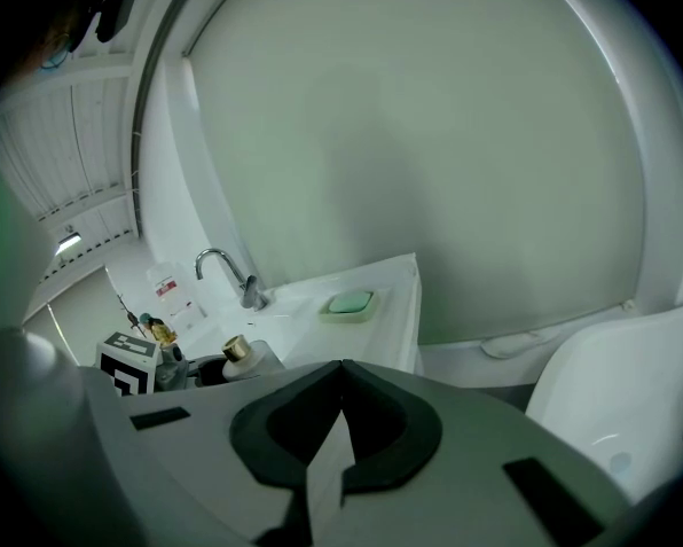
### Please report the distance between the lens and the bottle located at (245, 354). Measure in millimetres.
174 millimetres

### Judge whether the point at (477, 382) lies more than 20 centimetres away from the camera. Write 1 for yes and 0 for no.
1

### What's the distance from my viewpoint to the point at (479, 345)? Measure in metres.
0.456 metres

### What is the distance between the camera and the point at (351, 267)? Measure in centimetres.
55.9 centimetres

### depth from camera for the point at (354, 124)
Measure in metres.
0.374 metres

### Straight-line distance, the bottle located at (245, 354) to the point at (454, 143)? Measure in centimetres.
54.9 centimetres

